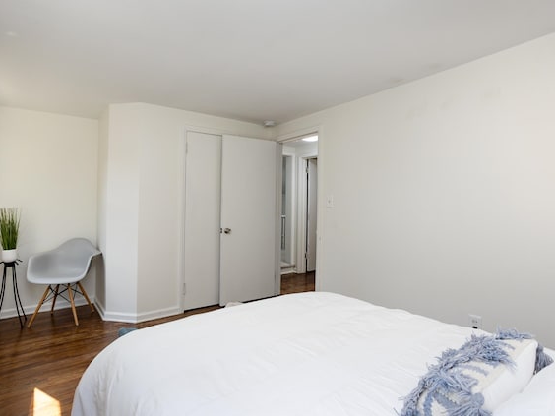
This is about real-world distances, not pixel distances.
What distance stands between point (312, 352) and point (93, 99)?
3.12 m

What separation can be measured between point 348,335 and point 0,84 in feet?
11.0

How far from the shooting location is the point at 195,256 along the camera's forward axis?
370cm

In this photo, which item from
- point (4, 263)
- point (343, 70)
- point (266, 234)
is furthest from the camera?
point (266, 234)

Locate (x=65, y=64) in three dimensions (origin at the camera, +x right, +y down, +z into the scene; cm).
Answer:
(-154, -104, 233)

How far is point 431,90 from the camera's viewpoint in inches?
102

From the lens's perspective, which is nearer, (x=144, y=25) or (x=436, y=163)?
(x=144, y=25)

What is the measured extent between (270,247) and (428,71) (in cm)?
259

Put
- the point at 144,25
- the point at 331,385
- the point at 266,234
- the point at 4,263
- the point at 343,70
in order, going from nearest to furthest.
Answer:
the point at 331,385, the point at 144,25, the point at 343,70, the point at 4,263, the point at 266,234

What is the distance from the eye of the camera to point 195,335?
135 cm

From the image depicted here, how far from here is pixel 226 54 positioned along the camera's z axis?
221cm

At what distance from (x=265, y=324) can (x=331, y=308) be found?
1.42 feet

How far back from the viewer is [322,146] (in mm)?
3506

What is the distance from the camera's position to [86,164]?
3819mm

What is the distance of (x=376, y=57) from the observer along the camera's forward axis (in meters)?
2.28

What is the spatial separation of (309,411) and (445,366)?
413mm

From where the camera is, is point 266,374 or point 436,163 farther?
point 436,163

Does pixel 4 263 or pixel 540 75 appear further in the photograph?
pixel 4 263

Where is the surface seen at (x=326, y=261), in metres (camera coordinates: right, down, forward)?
(0.50, 0.55, 3.45)

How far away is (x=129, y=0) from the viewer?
1.60 m

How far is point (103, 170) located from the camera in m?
3.52

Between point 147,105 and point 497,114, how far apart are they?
301 centimetres

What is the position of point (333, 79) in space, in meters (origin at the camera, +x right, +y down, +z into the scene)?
(0.44, -1.03, 2.67)
